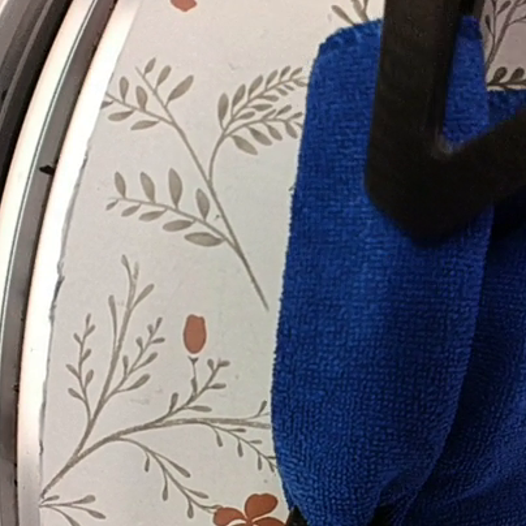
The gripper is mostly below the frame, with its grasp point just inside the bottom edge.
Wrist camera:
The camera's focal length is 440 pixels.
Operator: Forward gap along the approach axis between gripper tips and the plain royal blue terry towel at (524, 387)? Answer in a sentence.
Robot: Looking down the gripper's axis, the fingertips are behind the plain royal blue terry towel at (524, 387) by 0.014 meters.
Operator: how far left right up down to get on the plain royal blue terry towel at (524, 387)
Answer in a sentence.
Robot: For the TCP to aim directly at the plain royal blue terry towel at (524, 387), the required in-plane correction is 0.044 meters to the right and 0.027 meters up.
